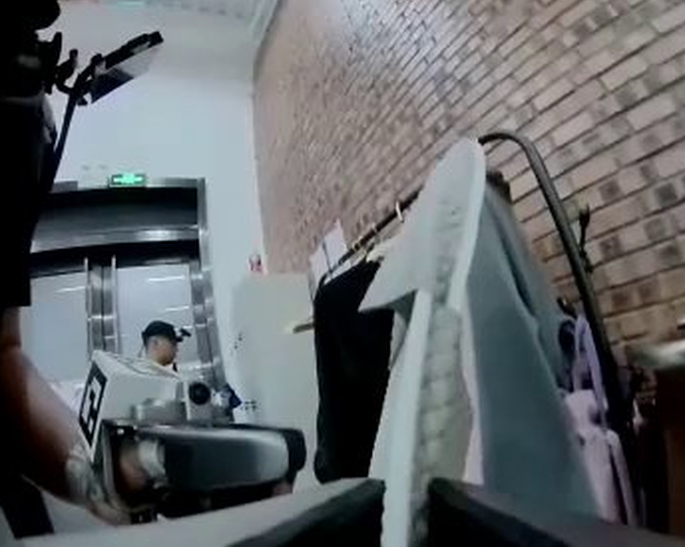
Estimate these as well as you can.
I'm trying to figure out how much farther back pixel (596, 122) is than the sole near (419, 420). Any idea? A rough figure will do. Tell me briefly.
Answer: 442 millimeters more distance.
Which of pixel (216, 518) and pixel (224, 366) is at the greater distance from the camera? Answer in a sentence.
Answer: It would be pixel (224, 366).
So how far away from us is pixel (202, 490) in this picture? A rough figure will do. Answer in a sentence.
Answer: It's about 137 millimeters away.
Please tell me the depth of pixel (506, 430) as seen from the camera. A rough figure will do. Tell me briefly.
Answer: Maybe 273 millimeters.
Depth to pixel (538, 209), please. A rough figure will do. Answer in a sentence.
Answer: Pixel (538, 209) sits about 673 millimeters away.
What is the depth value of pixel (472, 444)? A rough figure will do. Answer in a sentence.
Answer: I'd say 320 millimeters.
